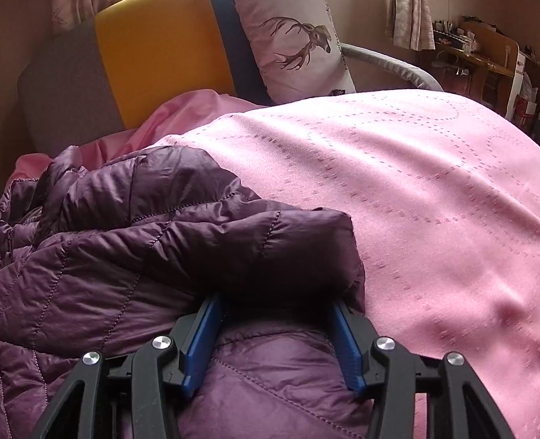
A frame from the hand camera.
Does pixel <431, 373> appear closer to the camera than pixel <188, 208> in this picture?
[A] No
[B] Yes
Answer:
[B] Yes
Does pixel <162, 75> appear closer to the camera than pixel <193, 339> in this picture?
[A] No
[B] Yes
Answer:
[A] No
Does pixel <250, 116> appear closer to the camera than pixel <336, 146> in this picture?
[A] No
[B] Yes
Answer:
[A] No
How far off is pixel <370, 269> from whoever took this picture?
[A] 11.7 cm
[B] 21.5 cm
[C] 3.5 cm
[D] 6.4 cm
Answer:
[A] 11.7 cm
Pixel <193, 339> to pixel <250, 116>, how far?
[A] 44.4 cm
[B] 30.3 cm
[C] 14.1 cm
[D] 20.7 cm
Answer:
[D] 20.7 cm
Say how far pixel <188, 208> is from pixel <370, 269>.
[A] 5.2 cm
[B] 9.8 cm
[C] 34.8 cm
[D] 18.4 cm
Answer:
[B] 9.8 cm
